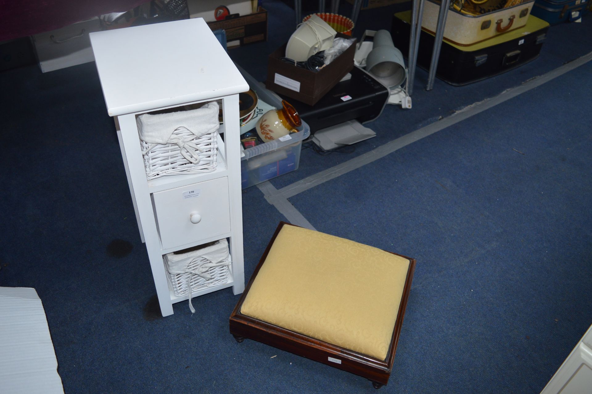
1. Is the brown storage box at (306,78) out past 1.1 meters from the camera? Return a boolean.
true
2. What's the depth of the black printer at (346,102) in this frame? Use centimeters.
From the viewpoint of this photo, the black printer at (346,102) is 221.1 centimeters away.
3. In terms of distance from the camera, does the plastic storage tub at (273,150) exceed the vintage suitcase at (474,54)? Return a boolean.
false
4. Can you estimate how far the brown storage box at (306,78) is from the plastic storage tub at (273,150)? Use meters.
The plastic storage tub at (273,150) and the brown storage box at (306,78) sit about 0.283 meters from each other.
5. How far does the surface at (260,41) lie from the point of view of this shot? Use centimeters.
The camera sees the surface at (260,41) at a depth of 287.2 centimeters.
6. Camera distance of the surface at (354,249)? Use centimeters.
The surface at (354,249) appears at a camera distance of 173.8 centimeters.
